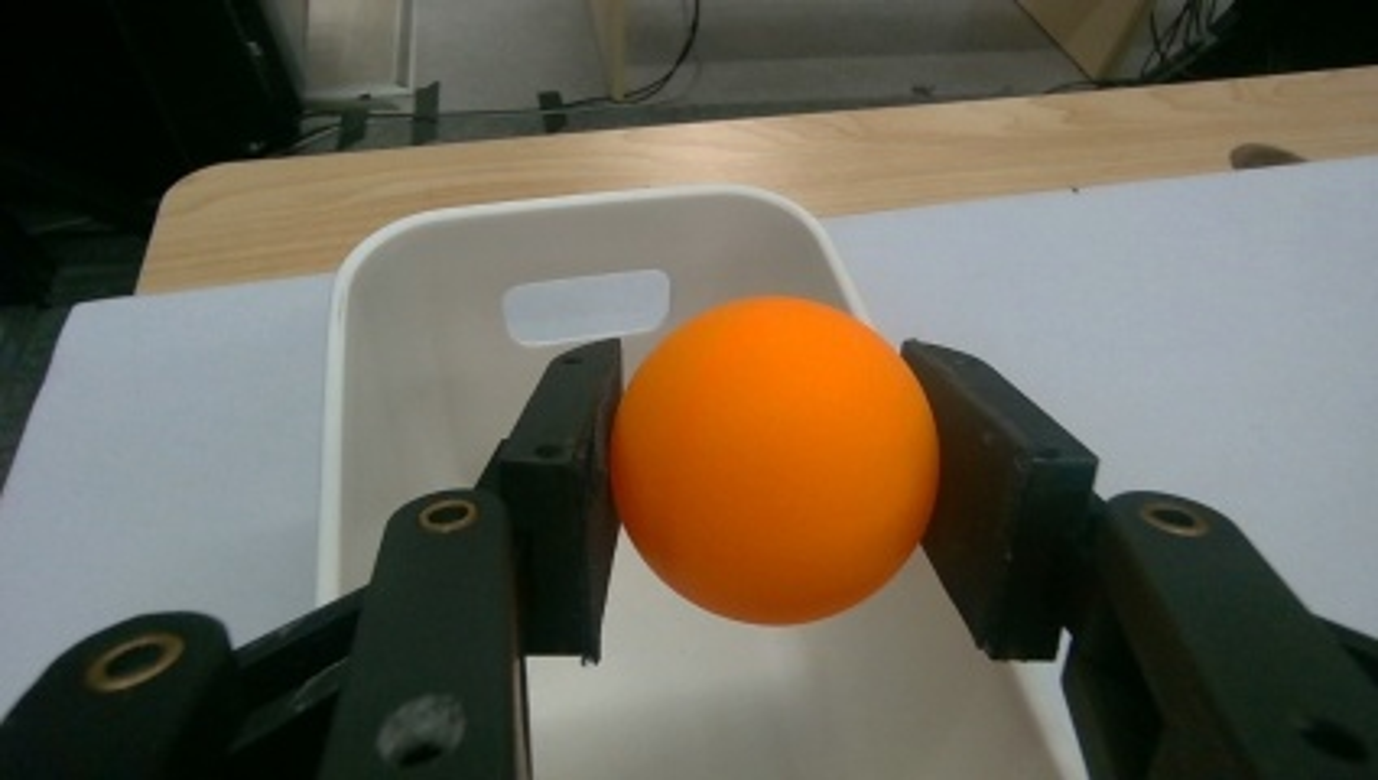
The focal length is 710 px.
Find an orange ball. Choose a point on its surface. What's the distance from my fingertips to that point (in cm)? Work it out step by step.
Where the fingertips would meet: pixel (752, 402), depth ≈ 11.2 cm
Orange ball: pixel (771, 456), depth ≈ 8.0 cm
Forward = object depth − fingertip depth = 8.0 − 11.2 = -3.2 cm
Right of the fingertips ≈ -0.1 cm
Down from the fingertips ≈ 0.6 cm
Total distance = √(forward² + right² + down²) = √((-3.2)² + (-0.1)² + 0.6²) = 3.3 cm
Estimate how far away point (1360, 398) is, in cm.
26.0
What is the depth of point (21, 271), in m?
1.02
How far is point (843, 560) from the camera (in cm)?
8.1
